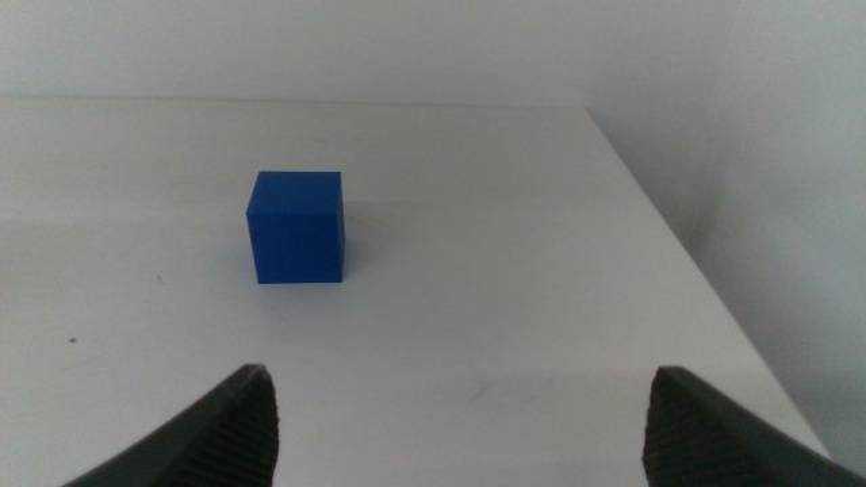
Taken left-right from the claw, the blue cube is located 89 mm to the left.
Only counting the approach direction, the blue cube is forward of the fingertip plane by 248 mm.
